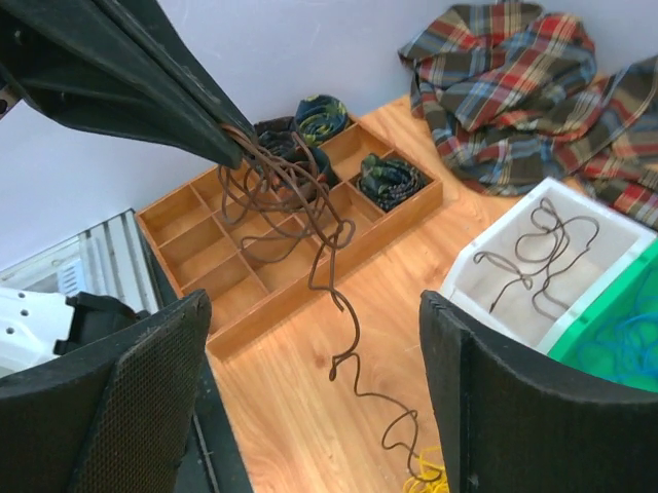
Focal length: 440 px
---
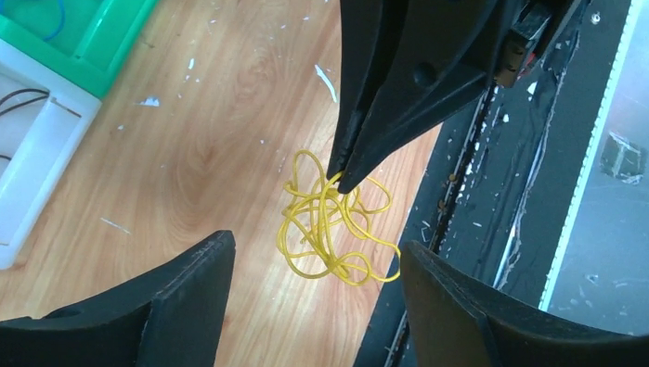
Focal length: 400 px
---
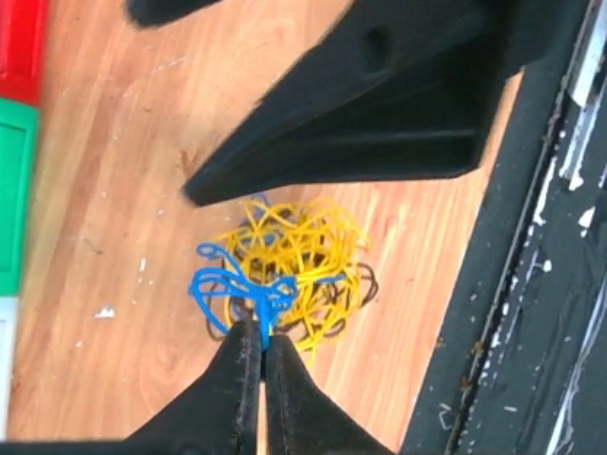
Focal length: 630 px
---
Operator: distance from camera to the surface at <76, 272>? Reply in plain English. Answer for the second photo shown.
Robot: Estimated at 274 mm.
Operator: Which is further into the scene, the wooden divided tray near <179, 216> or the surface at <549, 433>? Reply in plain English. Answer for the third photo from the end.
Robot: My answer is the wooden divided tray near <179, 216>.
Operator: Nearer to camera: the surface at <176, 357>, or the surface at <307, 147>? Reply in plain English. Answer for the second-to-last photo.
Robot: The surface at <176, 357> is in front.
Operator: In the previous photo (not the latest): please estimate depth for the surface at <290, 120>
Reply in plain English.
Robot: About 323 mm.
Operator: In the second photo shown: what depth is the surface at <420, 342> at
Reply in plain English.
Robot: Close to 117 mm.
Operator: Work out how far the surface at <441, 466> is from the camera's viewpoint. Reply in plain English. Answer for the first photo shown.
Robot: 406 mm, roughly.
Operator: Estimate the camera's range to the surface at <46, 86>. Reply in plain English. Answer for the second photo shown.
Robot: 229 mm, roughly.
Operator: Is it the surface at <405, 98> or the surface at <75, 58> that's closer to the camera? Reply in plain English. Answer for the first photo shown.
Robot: The surface at <75, 58>, by the look of it.
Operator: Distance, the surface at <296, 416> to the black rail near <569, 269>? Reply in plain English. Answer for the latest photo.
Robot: The distance is about 413 mm.
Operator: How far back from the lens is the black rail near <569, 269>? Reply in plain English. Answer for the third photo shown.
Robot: The depth is 456 mm.
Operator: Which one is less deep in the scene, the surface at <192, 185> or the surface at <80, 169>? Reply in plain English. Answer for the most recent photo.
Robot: Pretty sure it's the surface at <192, 185>.
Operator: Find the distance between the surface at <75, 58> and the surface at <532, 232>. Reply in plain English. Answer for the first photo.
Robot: 465 mm
